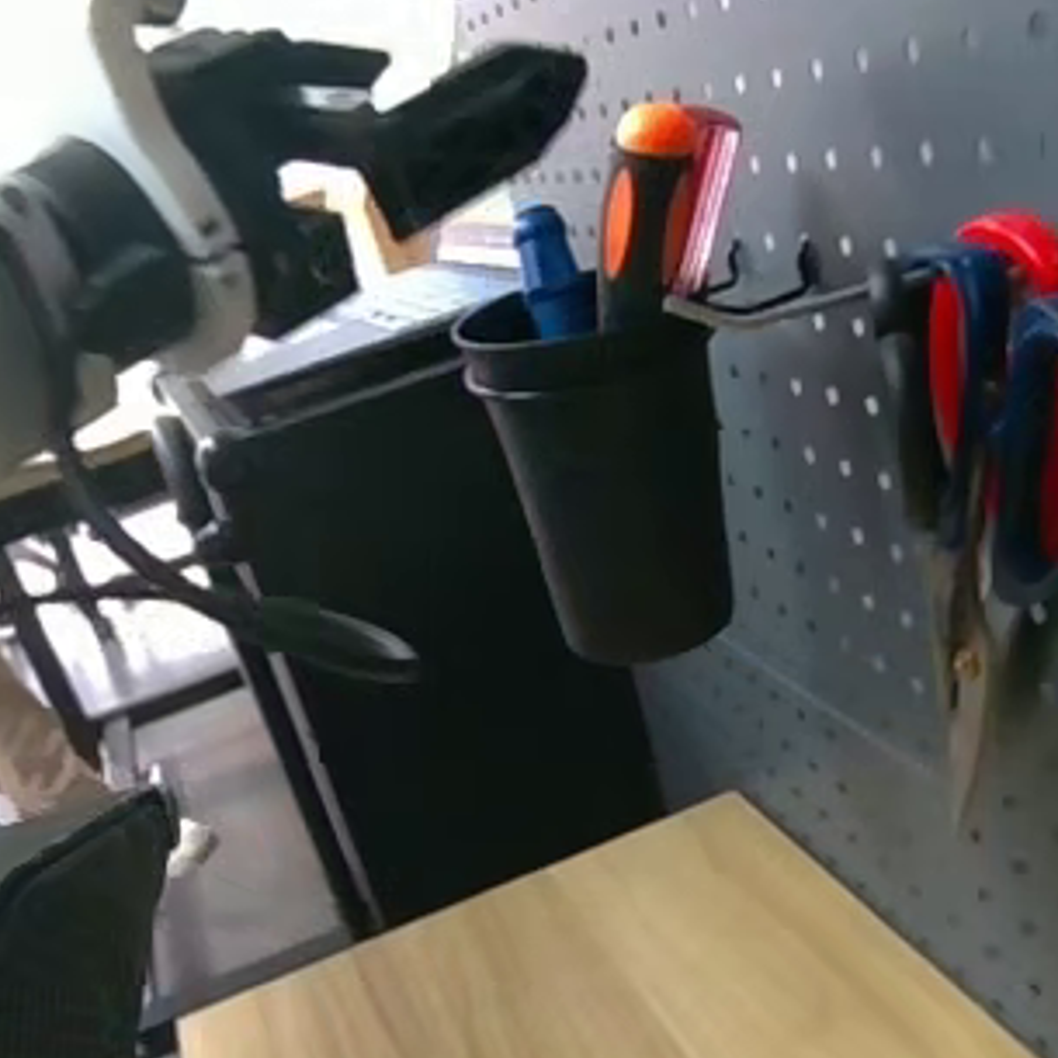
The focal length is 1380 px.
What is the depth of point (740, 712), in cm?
61.2
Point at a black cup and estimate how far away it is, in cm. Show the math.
Position in the image: (605, 414)
Edge pixels: (518, 485), (718, 467)
Span in the image = √((718 - 518)² + (485 - 467)²) = 201 px
Physical span ≈ 6.4 cm
Depth = focal length · physical span / span in the image = 1380 · 6.4 / 201 = 43.9 cm
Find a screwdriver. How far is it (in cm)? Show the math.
Position in the image: (653, 150)
Edge pixels: (639, 320), (659, 106)
Span in the image = √((659 - 639)² + (320 - 106)²) = 215 px
Physical span ≈ 5.8 cm
Depth = focal length · physical span / span in the image = 1380 · 5.8 / 215 = 37.2 cm
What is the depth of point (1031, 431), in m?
0.295
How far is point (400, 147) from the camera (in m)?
0.324
